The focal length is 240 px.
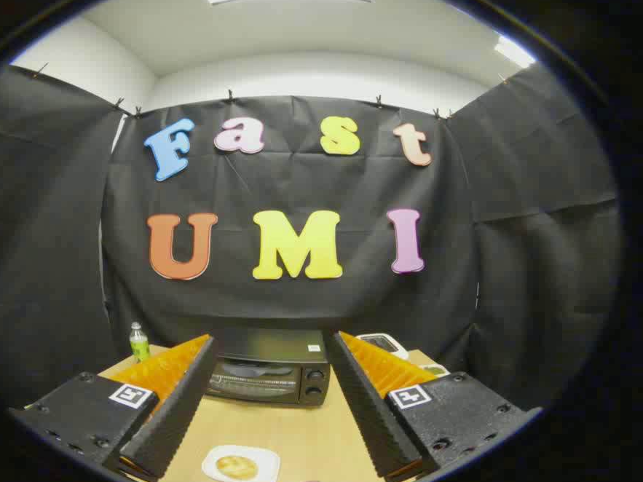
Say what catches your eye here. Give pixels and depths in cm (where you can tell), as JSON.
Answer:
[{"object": "black toaster oven", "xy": [271, 376], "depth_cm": 45.1}, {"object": "wooden table", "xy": [306, 431]}, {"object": "white plate", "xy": [241, 465]}, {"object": "small green bottle", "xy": [139, 342], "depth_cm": 49.2}]

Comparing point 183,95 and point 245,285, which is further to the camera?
point 183,95

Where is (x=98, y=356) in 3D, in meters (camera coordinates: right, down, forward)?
(-0.927, 0.578, 0.555)

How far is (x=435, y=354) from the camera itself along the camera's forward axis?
0.929 metres

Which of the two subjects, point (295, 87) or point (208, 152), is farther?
point (295, 87)

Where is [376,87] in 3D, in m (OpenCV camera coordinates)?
(0.420, -1.141, 1.221)

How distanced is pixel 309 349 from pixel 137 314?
30.59 inches

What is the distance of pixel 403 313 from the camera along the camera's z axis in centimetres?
93.0

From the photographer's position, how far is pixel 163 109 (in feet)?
3.078

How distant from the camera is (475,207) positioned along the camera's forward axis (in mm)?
1041

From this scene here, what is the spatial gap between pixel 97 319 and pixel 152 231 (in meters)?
0.536

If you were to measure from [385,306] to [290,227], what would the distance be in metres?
0.531

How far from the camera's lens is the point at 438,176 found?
3.469ft

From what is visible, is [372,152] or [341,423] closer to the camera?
[341,423]

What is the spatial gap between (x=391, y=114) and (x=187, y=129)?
43.77 inches

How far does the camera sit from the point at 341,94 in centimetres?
116.2

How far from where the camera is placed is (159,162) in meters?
0.886

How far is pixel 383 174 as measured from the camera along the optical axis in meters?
1.045
